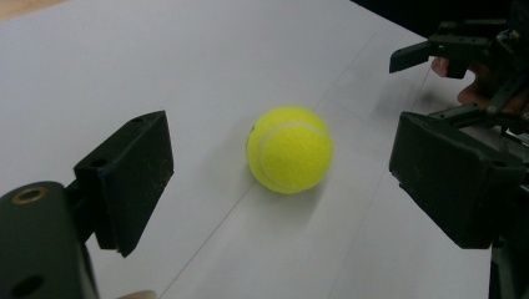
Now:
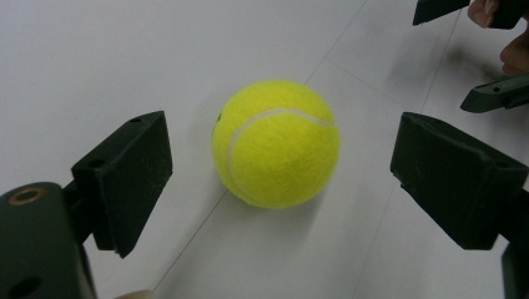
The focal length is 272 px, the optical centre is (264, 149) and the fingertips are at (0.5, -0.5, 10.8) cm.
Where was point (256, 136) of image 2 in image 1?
[279, 138]
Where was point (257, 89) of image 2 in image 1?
[279, 110]
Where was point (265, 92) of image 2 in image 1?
[284, 112]
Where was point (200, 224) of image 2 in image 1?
[230, 210]
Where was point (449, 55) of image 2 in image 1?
[422, 97]
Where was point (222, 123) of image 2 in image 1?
[256, 131]
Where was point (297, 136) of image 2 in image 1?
[304, 138]
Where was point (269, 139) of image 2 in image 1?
[287, 140]
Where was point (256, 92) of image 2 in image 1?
[278, 112]
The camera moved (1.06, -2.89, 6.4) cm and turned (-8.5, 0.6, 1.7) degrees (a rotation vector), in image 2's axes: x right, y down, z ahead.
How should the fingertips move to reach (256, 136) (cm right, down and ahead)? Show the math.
Match in image 1: (279, 138)
Lens distortion: small
Corrected for the turn = (279, 138) rotated by (8.5, -0.6, -1.7) degrees = (275, 97)
Disparity in y = 97 - 136 = -39 px
Pixels from centre = 97 - 149 = -52 px
Depth = (focal length * move down - pixels from centre * move ahead) / disparity = (272 * (-2.89) - (-52) * 6.4) / (-39) = (-786.08 - (-332.8)) / (-39) = -453.28 / (-39) = 11.6 cm
Right of the camera = (x - centre x) * depth / focal length = (256 - 264) * 11.6 / 272 = -0.3 cm
Down from the camera = (y - centre y) * depth / focal length = (136 - 149) * 11.6 / 272 = -0.6 cm
From the fingertips = (right, down, depth) - fingertips = (-0.3, -0.6, 11.6) - (0.5, -0.5, 10.8) = (-0.8, -0.1, 0.8) cm
Would the fingertips close on that exact spot? maybe
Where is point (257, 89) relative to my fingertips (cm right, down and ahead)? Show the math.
Match in image 1: (279, 110)
Lens distortion: small
Corrected for the turn = (279, 110) rotated by (8.5, -0.6, -1.7) degrees = (275, 67)
Disparity in y = 67 - 89 = -22 px
Pixels from centre = 67 - 149 = -82 px
Depth = (focal length * move down - pixels from centre * move ahead) / disparity = (272 * (-2.89) - (-82) * 6.4) / (-22) = (-786.08 - (-524.8)) / (-22) = -261.28 / (-22) = 11.9 cm
Right of the camera = (x - centre x) * depth / focal length = (257 - 264) * 11.9 / 272 = -0.3 cm
Down from the camera = (y - centre y) * depth / focal length = (89 - 149) * 11.9 / 272 = -2.6 cm
From the fingertips = (right, down, depth) - fingertips = (-0.3, -2.6, 11.9) - (0.5, -0.5, 10.8) = (-0.8, -2.1, 1.1) cm
Would the fingertips close on that exact spot? no
